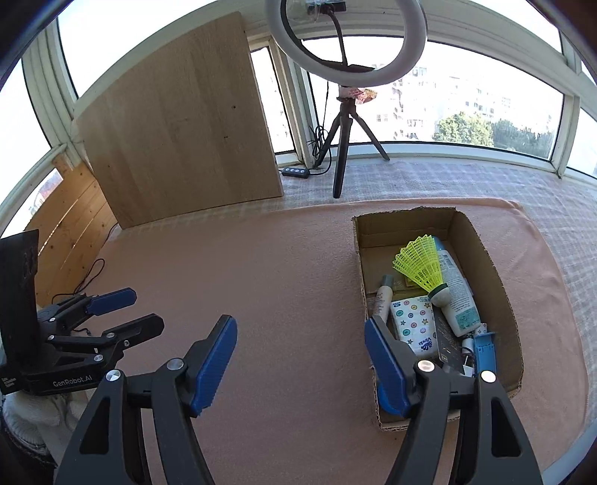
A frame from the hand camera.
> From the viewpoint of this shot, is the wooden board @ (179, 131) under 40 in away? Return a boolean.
true
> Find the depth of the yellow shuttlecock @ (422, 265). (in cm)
23.9
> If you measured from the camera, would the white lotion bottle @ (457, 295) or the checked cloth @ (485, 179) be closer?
white lotion bottle
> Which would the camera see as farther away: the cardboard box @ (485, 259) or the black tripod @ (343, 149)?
black tripod
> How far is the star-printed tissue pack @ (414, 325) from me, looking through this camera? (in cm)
22.2
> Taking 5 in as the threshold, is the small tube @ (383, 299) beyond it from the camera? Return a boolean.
true
